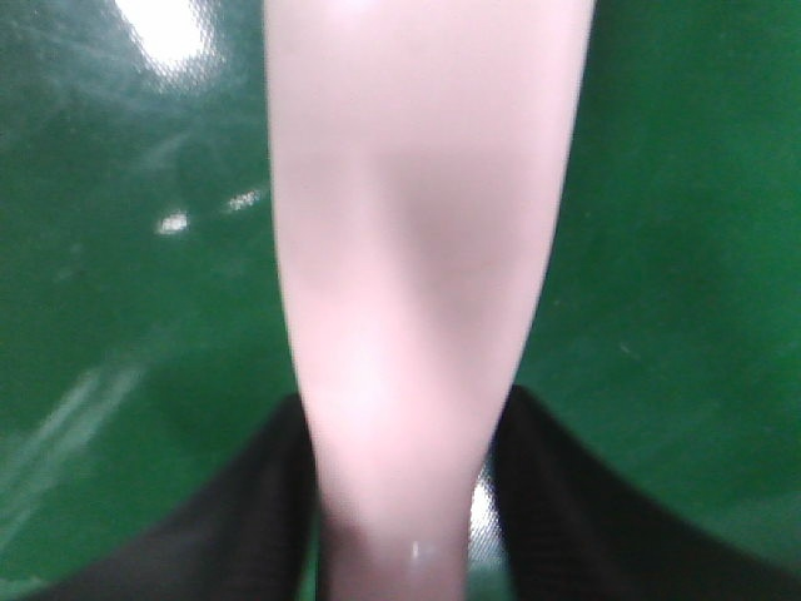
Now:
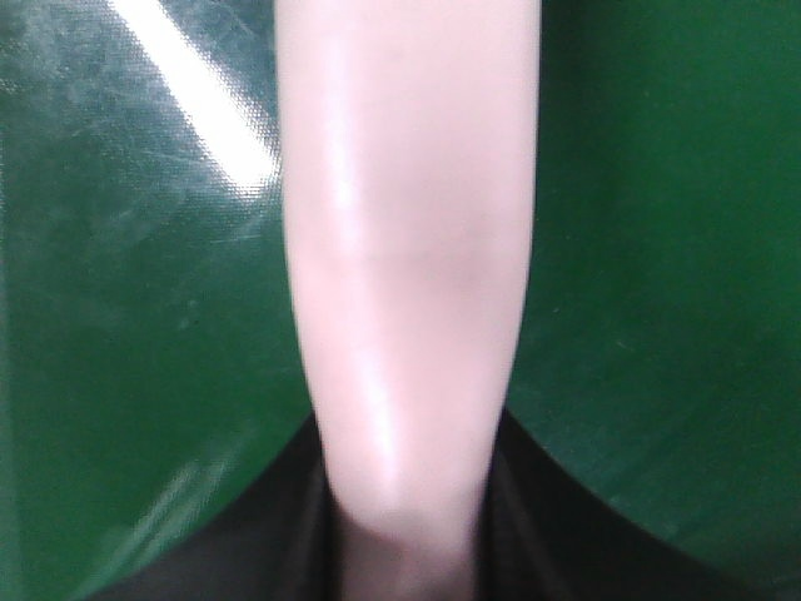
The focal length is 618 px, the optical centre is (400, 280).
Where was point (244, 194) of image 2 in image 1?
[157, 104]
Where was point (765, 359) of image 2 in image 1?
[781, 378]
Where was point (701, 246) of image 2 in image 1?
[743, 241]
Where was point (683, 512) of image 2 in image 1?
hidden
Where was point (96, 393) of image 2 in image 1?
out of view
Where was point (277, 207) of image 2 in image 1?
[204, 128]
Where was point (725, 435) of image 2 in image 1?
[718, 455]
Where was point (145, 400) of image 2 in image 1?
[6, 368]
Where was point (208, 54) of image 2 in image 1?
out of view
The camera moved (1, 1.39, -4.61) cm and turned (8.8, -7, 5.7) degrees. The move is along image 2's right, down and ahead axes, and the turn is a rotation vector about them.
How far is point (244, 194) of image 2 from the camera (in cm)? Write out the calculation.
In image 1: (157, 104)
Lens distortion: small
Without the rotation = (157, 104) rotated by (-8.8, 7, -5.7) degrees = (235, 227)
Parallax in y = 227 - 194 = 33 px
Pixels from centre = 227 - 280 = -53 px
Depth = (focal length * move down - pixels from centre * move ahead) / parallax = (618 * 1.39 - (-53) * (-4.61)) / 33 = (859.02 - 244.33) / 33 = 614.69 / 33 = 18.6 cm
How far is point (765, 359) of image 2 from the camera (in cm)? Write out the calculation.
In image 1: (781, 378)
Lens distortion: small
Without the rotation = (781, 378) rotated by (-8.8, 7, -5.7) degrees = (925, 444)
Parallax in x = 925 - 765 = 160 px
Pixels from centre = 925 - 400 = 525 px
Depth = (focal length * move right - pixels from centre * move ahead) / parallax = (618 * 1 - 525 * (-4.61)) / 160 = (618 - (-2420.25)) / 160 = 3038.25 / 160 = 19.0 cm
